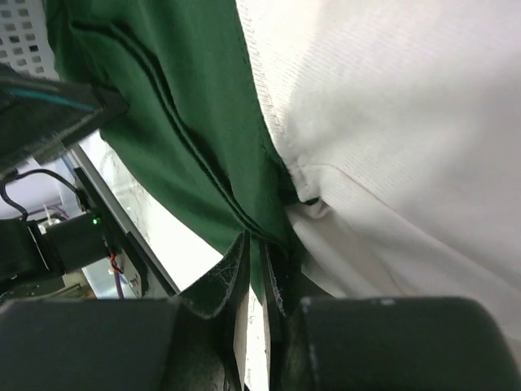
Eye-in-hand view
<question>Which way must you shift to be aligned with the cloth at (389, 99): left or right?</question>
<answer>Right.</answer>
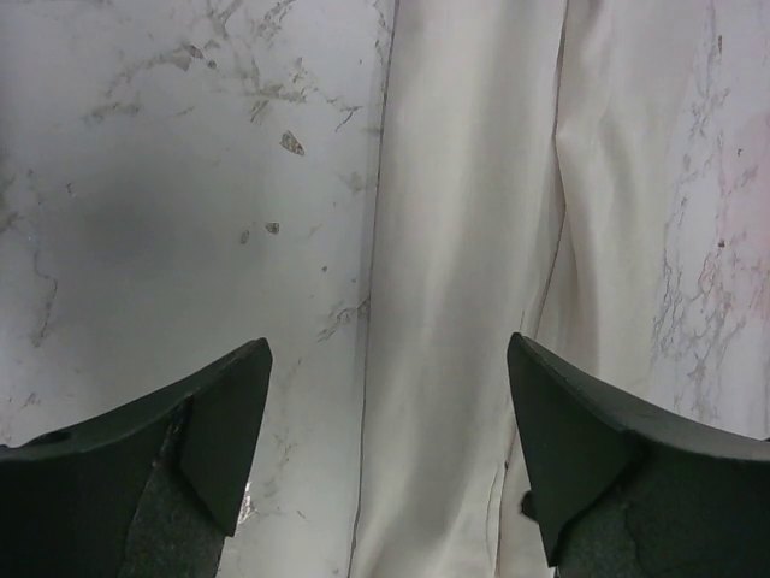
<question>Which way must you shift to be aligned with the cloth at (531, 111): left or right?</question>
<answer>Right.</answer>
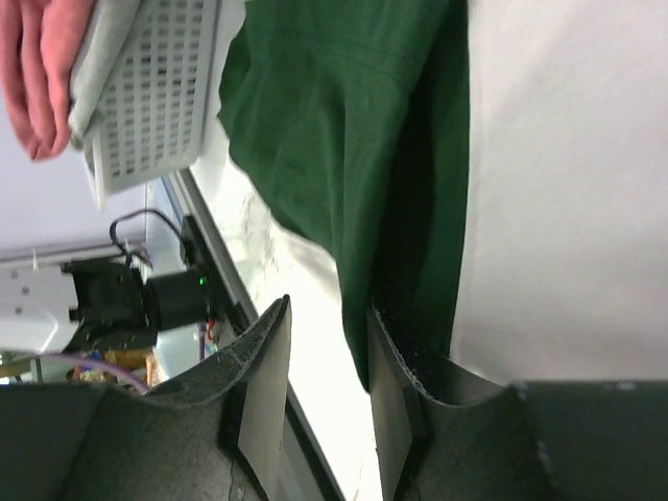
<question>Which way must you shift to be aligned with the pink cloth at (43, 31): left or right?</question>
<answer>Left.</answer>
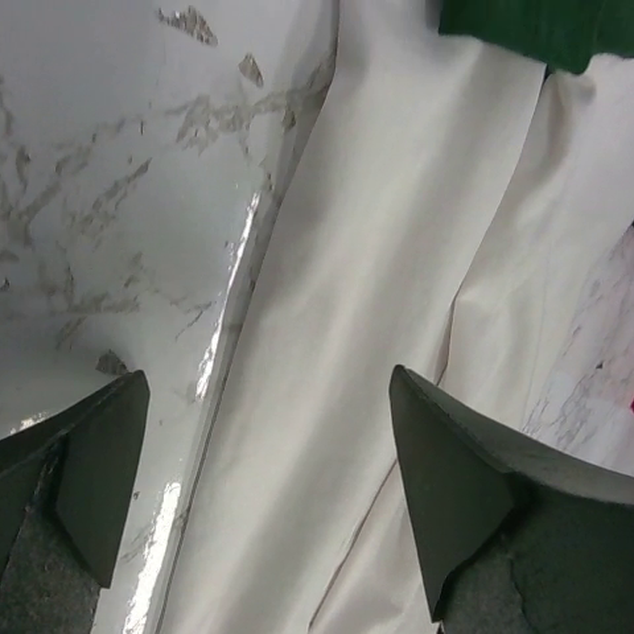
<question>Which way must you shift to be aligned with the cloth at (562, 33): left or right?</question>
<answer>Right.</answer>
